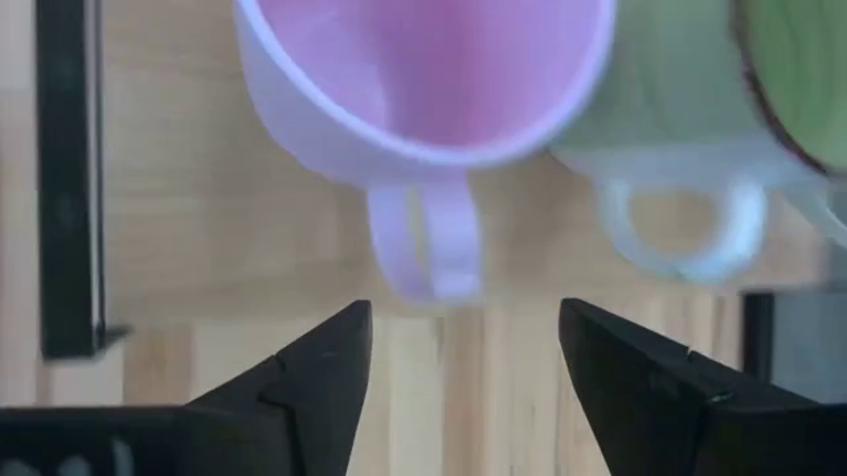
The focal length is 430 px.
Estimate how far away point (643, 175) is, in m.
0.151
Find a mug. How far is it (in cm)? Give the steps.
Pixel: (668, 134)
Edge pixels: (617, 28), (742, 267)
Size in the image = √((742 − 617)² + (267 − 28)²) = 270 px
Actual size ≈ 8.5 cm
Depth = focal length × actual size / size in the image = 430 × 8.5 / 270 = 13.5 cm
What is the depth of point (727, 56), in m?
0.110
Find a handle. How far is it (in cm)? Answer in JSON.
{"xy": [724, 255], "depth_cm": 13.6}
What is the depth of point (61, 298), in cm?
11.5
